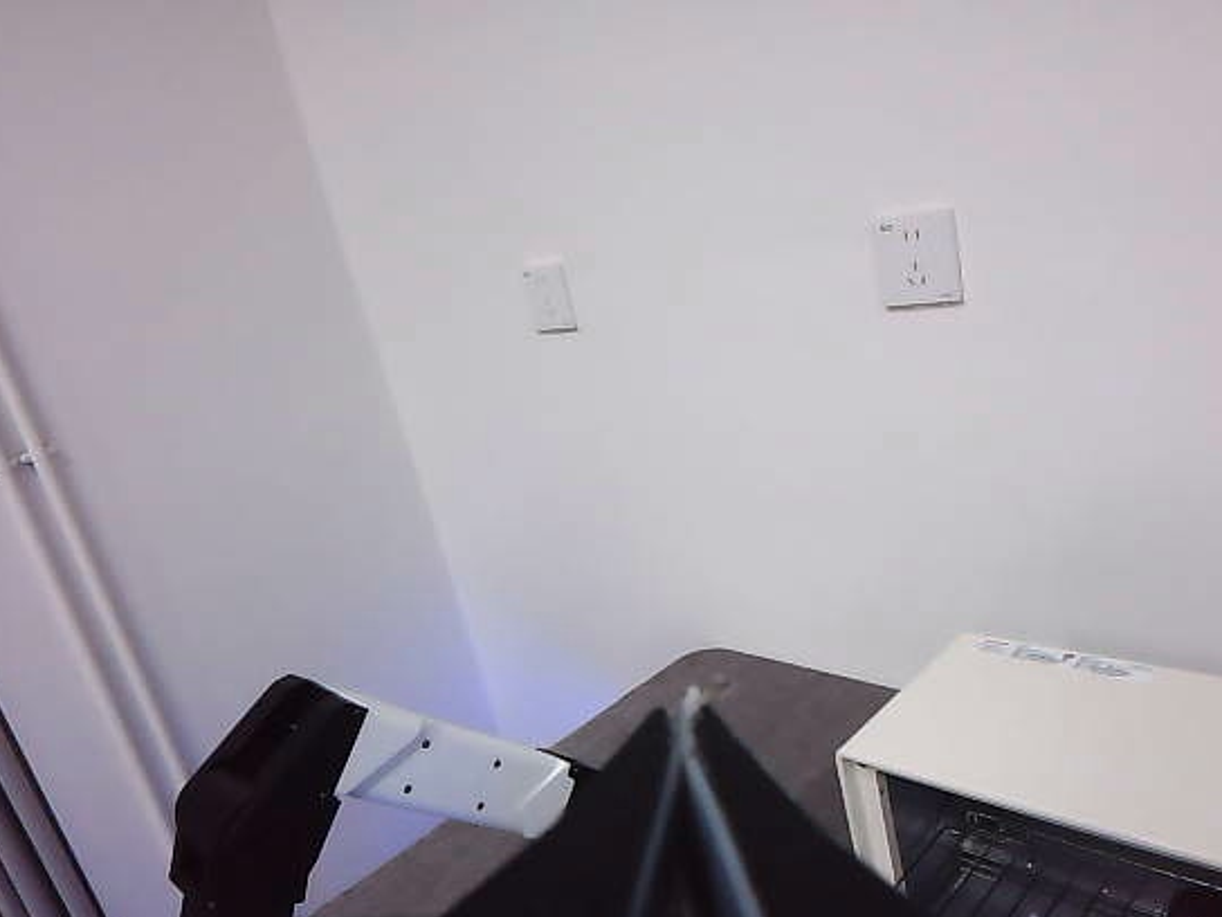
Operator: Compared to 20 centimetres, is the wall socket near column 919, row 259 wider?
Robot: No
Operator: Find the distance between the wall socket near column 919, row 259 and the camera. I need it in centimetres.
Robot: 94.5 centimetres
